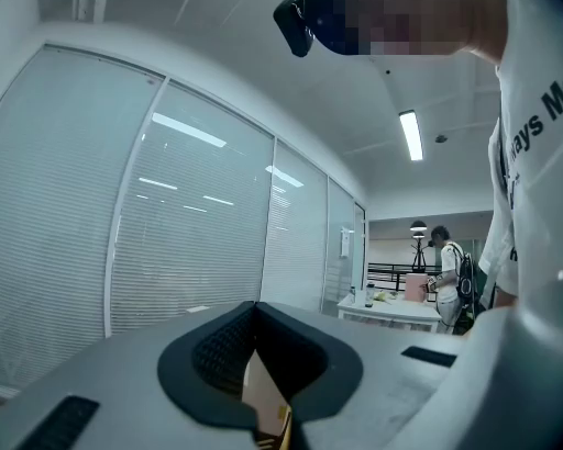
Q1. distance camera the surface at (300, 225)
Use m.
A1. 1.825

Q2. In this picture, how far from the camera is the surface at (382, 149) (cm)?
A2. 331.1

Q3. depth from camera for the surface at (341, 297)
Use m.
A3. 2.640

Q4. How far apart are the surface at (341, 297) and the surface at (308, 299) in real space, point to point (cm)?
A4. 106.4

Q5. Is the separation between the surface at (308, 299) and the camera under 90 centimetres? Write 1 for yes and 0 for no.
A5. 0

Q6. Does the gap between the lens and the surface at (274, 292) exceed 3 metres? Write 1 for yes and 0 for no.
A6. 0

